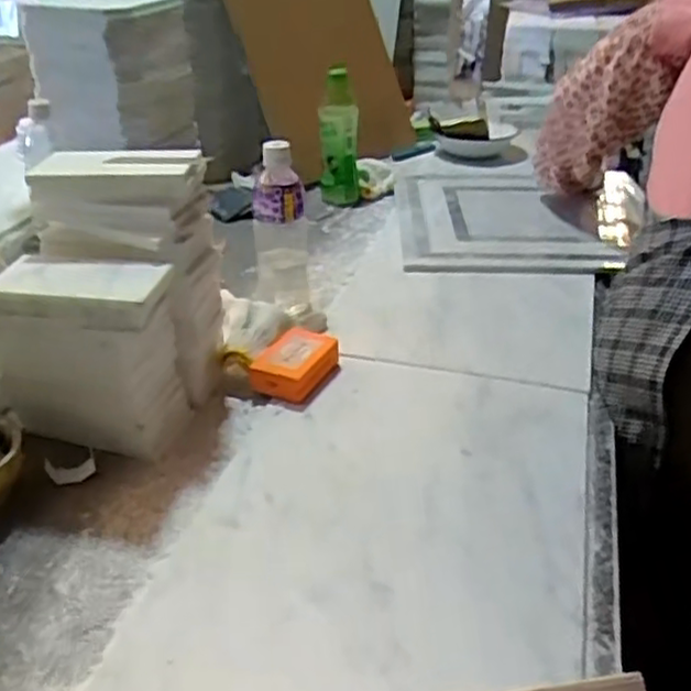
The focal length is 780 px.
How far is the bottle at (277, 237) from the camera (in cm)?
92.0
